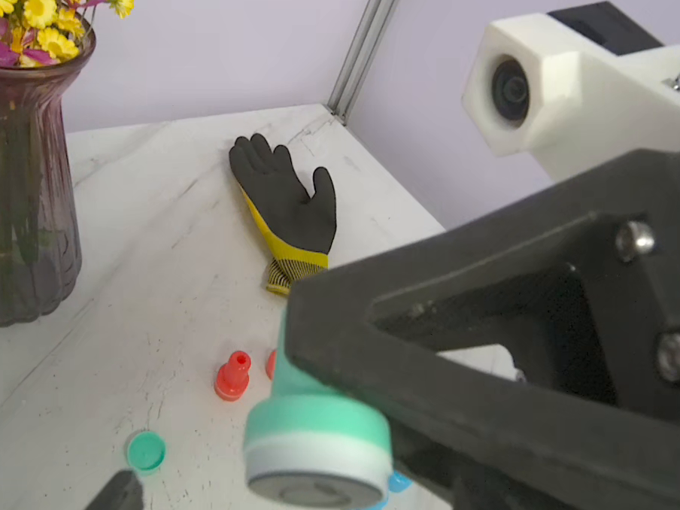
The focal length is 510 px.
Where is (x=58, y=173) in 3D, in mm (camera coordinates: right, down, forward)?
(-192, -53, 329)

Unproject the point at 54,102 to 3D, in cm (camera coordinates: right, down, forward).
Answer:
(-17.8, -8.9, 29.7)

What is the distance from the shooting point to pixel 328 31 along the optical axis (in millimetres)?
736

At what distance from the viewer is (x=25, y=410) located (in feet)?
1.15

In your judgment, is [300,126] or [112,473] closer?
[112,473]

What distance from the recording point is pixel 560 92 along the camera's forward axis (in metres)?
0.14

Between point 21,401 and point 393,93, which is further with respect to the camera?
point 393,93

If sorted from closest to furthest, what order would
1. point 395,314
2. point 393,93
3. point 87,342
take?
point 395,314 < point 87,342 < point 393,93

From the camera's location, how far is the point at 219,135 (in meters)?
0.65

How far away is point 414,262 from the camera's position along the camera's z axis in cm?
9.8

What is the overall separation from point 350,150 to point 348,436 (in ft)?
2.27

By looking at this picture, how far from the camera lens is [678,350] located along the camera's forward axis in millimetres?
85

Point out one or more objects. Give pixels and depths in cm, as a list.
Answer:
- stamp [317, 448]: 8.6 cm

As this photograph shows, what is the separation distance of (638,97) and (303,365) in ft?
0.34

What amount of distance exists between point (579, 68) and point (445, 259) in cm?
7.8

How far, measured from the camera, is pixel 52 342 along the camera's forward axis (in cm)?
38.7

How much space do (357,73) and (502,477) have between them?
2.581 ft

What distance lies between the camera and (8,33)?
0.822ft
